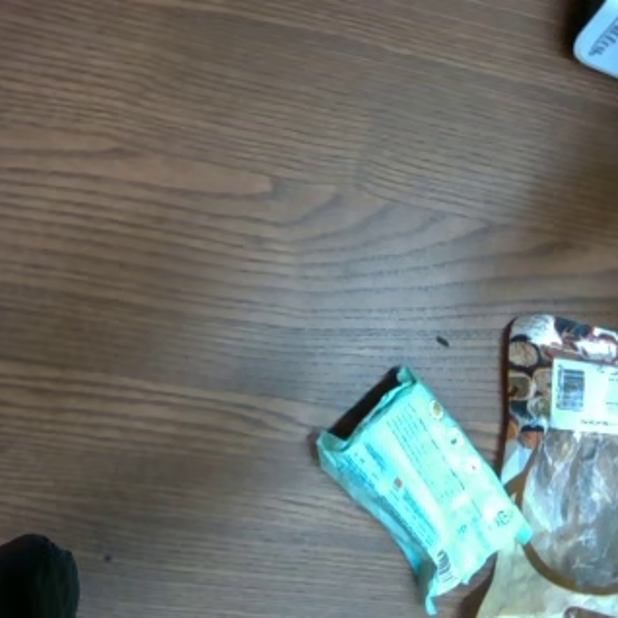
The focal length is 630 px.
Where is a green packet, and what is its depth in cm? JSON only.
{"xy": [409, 467], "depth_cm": 33.9}
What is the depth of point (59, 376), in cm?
33.0
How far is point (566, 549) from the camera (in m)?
0.363
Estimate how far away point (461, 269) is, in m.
0.376
